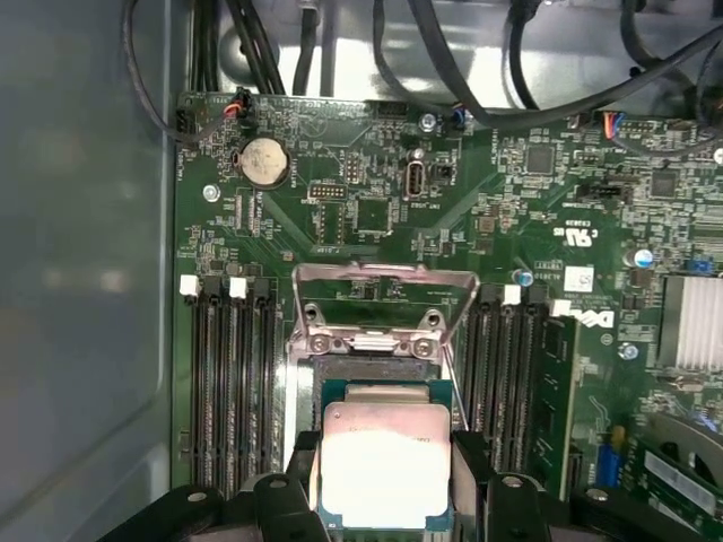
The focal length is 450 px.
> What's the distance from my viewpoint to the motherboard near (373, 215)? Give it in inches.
8.0 in
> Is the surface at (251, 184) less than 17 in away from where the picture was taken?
yes
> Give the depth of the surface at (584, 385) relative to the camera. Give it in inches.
8.3 in
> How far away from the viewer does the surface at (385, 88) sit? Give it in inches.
8.3 in
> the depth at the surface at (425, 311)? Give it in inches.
8.1 in
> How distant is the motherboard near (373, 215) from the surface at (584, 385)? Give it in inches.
5.0 in
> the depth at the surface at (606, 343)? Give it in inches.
8.2 in
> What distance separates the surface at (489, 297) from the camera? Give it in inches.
8.0 in
